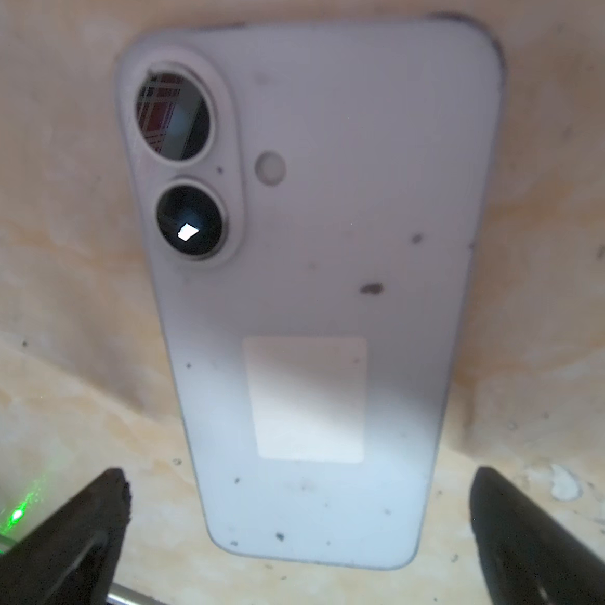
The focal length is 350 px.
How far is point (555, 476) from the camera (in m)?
0.102
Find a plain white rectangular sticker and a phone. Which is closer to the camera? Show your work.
Plain white rectangular sticker: at (306, 374), depth ≈ 8.7 cm
Phone: at (310, 138), depth ≈ 6.5 cm
Comparison: 6.5 < 8.7
Closer: phone
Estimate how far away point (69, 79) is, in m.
0.071
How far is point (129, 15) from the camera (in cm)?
6.5
